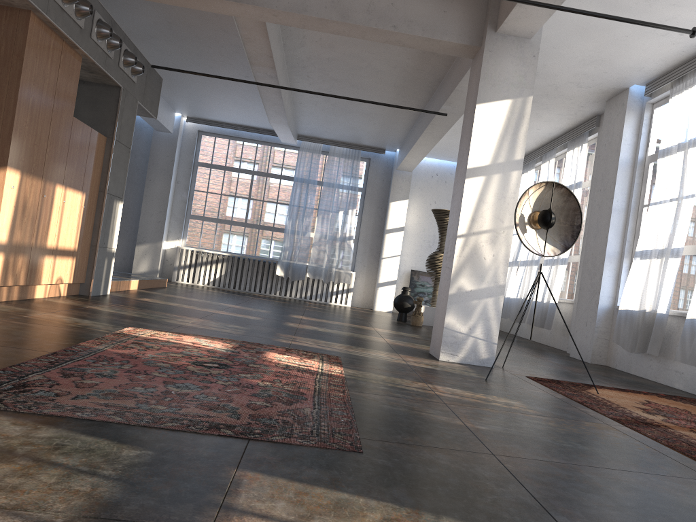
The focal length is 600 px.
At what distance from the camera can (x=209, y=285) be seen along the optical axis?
14436 mm

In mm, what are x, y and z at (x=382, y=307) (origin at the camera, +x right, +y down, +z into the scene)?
(214, 820, 14773)

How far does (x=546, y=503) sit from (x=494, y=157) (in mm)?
4614

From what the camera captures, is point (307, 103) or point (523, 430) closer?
point (523, 430)

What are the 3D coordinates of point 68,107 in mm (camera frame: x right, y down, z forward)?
(-3311, -1816, 6539)

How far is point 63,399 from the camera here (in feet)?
8.68

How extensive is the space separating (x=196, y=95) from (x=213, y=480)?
11744 millimetres

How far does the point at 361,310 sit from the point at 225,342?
8.92 meters

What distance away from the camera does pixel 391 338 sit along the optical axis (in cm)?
786

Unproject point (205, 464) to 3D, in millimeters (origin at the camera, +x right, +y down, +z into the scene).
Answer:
(-585, 664, 2098)

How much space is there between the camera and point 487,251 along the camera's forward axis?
20.6ft

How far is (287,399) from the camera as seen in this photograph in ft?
10.8

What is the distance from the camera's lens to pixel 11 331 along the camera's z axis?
423cm

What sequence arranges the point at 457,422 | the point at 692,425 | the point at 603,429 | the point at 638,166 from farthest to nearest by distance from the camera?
1. the point at 638,166
2. the point at 692,425
3. the point at 603,429
4. the point at 457,422

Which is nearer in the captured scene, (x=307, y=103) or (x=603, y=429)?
(x=603, y=429)

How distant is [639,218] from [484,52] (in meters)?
3.69

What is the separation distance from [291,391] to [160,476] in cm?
161

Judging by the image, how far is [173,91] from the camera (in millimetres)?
12338

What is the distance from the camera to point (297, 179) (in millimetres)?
14755

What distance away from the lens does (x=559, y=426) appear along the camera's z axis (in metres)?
3.68

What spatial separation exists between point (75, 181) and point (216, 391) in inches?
193

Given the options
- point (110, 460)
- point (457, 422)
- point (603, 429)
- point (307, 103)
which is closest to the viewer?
point (110, 460)

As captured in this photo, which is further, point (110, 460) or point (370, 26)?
point (370, 26)
